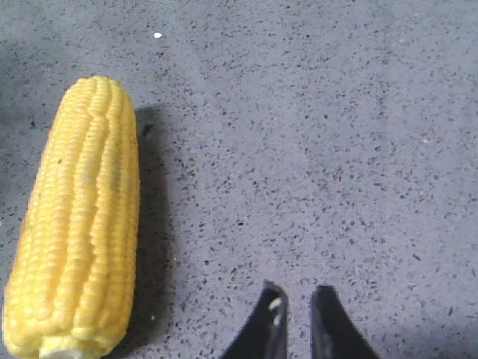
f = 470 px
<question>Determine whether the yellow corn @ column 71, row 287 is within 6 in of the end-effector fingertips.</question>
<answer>Yep.</answer>
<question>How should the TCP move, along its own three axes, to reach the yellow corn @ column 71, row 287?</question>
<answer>Left by 3.4 in, down by 1.1 in and forward by 2.4 in.</answer>
